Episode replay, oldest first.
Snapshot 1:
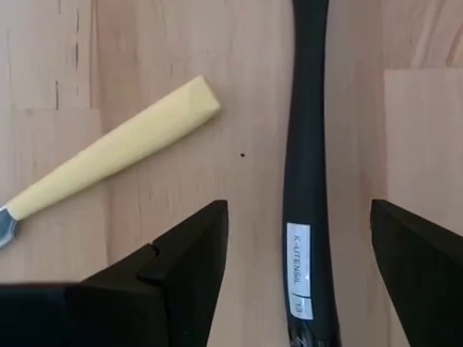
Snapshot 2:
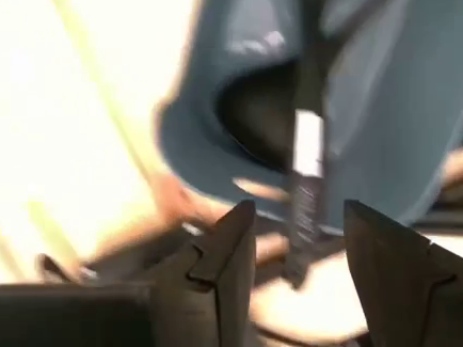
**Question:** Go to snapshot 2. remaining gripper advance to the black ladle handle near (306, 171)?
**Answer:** 9.7 cm

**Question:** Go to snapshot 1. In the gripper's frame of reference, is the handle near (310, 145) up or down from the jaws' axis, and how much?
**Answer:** up 0.9 cm

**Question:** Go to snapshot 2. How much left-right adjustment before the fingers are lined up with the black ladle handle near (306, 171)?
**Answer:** right 1.2 cm

